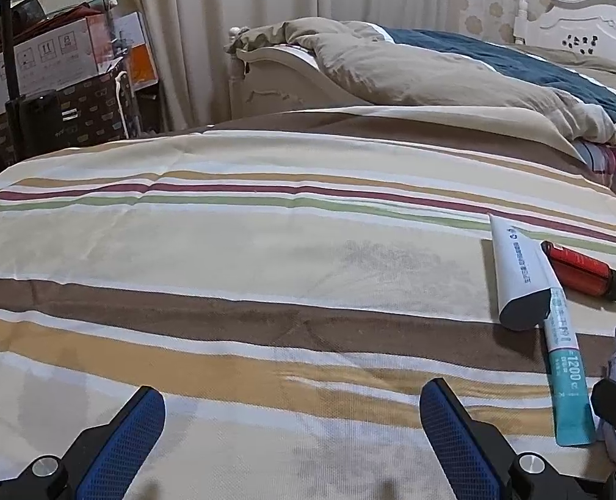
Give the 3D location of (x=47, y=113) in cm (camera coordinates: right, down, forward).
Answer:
(-52.4, -29.8, 59.5)

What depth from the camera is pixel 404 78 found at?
55.2 cm

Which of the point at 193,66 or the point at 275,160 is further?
the point at 193,66

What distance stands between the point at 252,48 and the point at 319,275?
1257 mm

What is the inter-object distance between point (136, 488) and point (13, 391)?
0.301ft

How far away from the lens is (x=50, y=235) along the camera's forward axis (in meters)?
0.244

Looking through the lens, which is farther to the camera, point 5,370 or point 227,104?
point 227,104

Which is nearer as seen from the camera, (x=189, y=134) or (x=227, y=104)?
(x=189, y=134)

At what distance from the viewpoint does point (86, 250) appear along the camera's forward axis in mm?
229

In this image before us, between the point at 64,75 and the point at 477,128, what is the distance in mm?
990

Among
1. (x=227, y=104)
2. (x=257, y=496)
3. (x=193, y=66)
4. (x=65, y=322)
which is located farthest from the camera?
(x=227, y=104)

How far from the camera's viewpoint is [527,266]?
176mm

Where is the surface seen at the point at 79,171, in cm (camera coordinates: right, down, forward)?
(-23.4, -8.8, 33.1)

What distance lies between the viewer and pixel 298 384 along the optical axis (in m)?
0.153

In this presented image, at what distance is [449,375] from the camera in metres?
0.156

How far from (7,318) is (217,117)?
1.889 meters

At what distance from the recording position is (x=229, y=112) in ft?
6.190

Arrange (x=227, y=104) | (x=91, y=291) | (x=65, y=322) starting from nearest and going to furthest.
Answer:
(x=65, y=322)
(x=91, y=291)
(x=227, y=104)

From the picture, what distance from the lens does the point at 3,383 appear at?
0.139 meters

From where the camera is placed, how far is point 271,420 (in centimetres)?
13.9

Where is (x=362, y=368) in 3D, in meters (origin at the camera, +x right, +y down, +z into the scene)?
(0.025, 0.052, 0.160)

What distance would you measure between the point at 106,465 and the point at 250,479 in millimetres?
66

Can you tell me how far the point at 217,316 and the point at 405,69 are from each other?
0.553m
